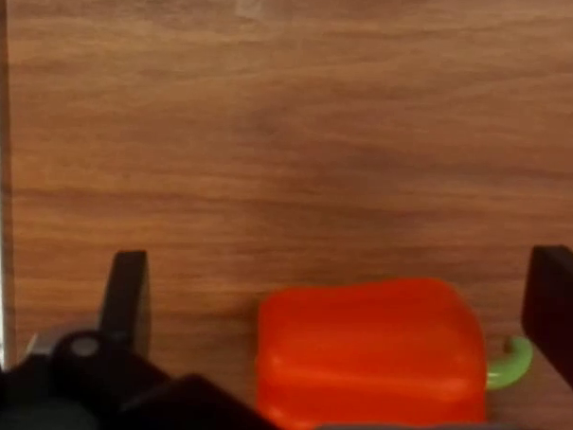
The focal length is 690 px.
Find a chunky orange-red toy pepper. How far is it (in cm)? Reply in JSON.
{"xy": [369, 347], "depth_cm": 16.9}
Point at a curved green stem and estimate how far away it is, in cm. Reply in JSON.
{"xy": [508, 367], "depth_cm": 20.6}
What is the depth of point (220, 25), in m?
0.201
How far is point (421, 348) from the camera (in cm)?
16.9
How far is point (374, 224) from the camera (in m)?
0.206
